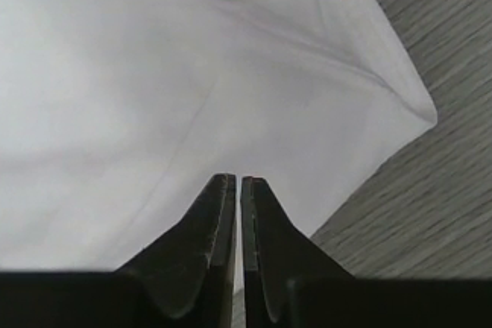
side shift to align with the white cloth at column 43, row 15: left 62 mm
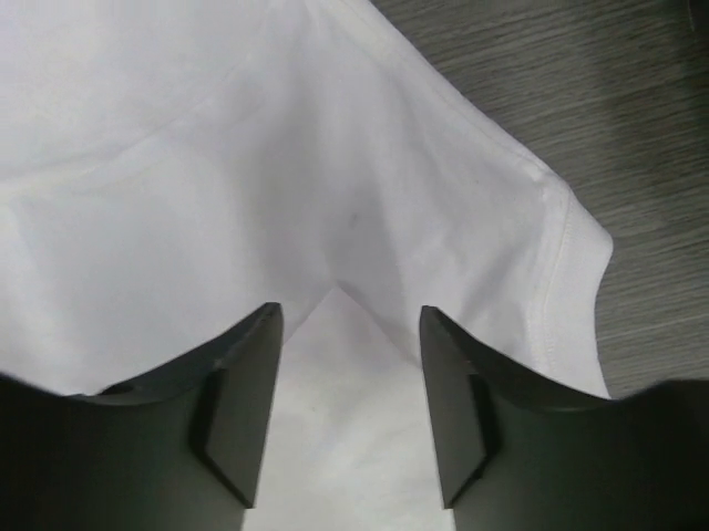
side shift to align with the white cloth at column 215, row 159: left 57 mm
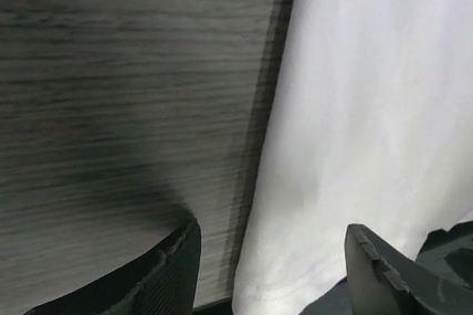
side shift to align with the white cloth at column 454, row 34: right 69 mm
